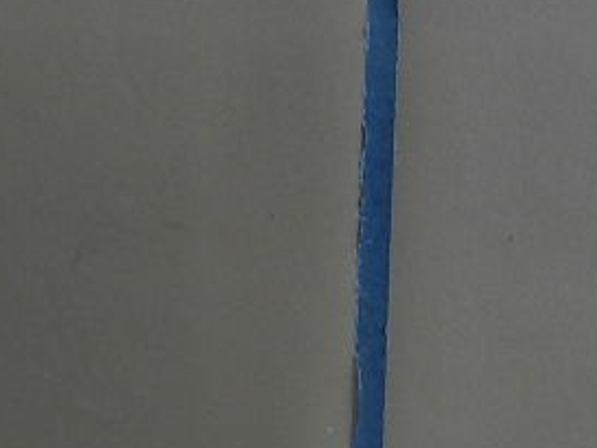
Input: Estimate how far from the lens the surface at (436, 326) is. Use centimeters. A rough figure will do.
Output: Around 31 centimeters
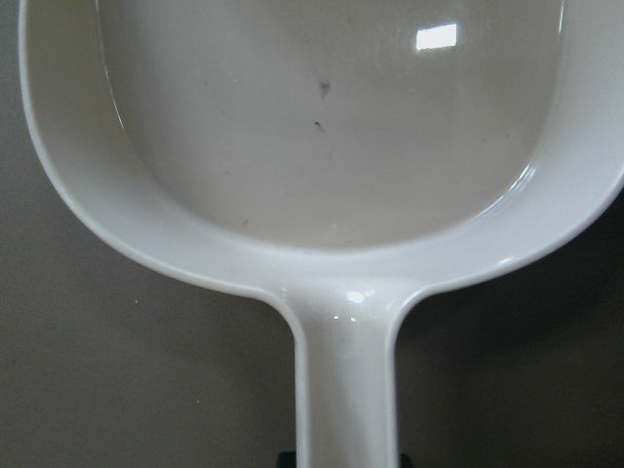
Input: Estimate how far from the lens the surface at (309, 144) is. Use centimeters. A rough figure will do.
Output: Around 19 centimeters
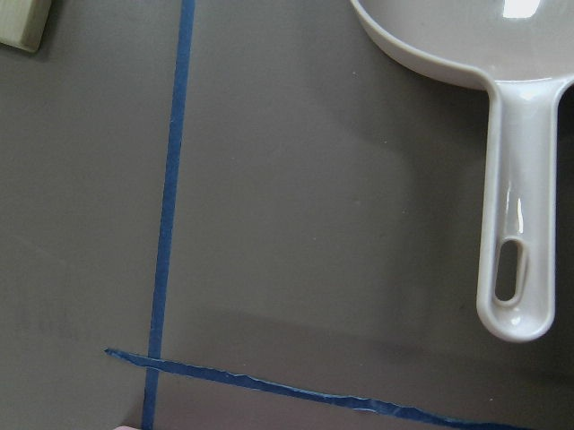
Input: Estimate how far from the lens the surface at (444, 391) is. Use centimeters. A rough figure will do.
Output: Around 28 centimeters
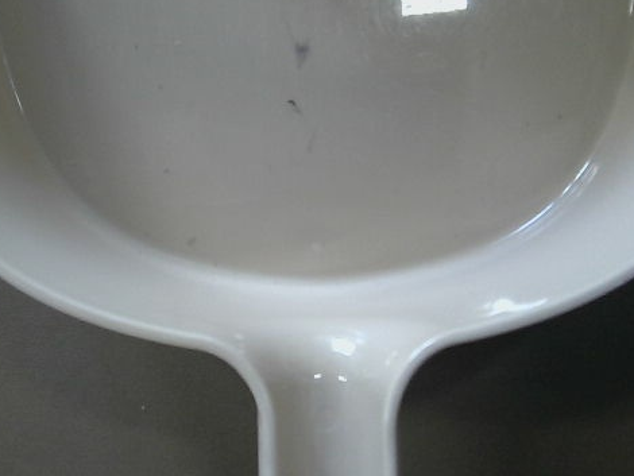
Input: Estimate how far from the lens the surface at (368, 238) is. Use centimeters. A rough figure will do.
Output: Around 19 centimeters
